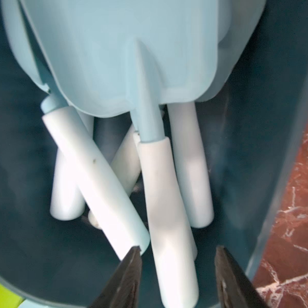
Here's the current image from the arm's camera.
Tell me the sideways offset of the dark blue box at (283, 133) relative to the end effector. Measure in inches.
Taken left-right from the claw, the dark blue box at (283, 133) is located 1.8 in to the right.

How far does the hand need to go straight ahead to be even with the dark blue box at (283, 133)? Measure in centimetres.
Counting only the direction the gripper points, the dark blue box at (283, 133) is ahead of the jaw tips by 1.0 cm.

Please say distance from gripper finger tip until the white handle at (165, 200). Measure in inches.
The distance from the fingertips to the white handle at (165, 200) is 1.1 in.

